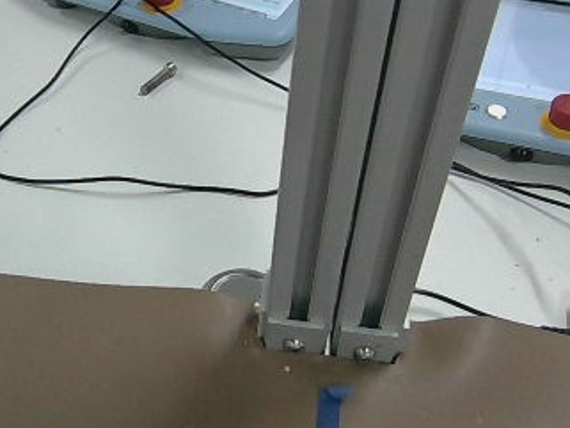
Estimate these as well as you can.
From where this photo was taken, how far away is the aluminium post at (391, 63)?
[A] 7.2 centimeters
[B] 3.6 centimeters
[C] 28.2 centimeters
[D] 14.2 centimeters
C
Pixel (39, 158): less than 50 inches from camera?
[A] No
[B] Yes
B
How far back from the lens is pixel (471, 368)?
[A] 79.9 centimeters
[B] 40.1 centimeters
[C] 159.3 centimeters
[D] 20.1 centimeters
B
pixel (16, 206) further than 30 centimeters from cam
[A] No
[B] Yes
B
